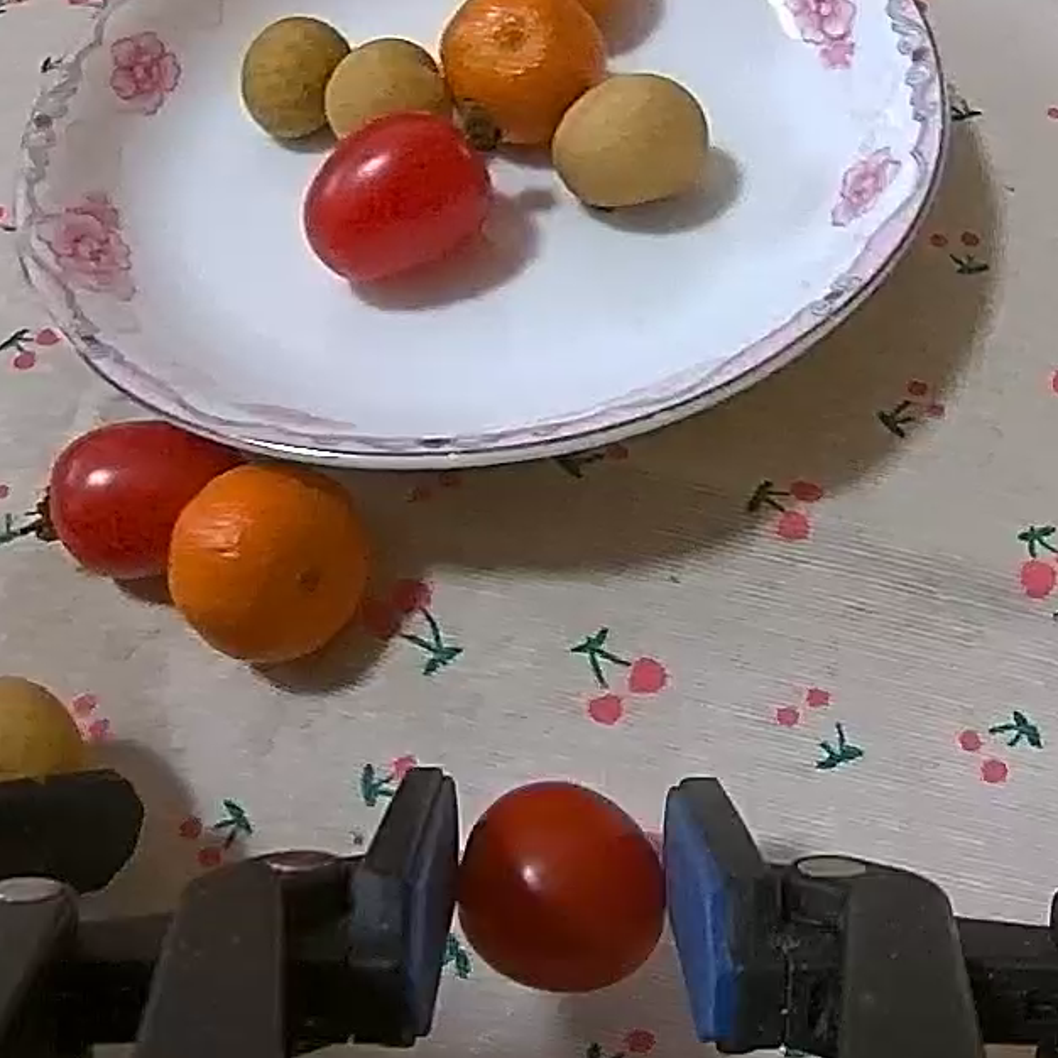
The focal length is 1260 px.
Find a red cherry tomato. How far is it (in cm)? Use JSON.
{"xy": [563, 874], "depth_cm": 13.1}
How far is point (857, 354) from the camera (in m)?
0.234
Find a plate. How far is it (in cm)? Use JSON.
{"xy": [161, 234], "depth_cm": 25.0}
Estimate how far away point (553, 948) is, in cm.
13.1
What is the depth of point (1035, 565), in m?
0.208
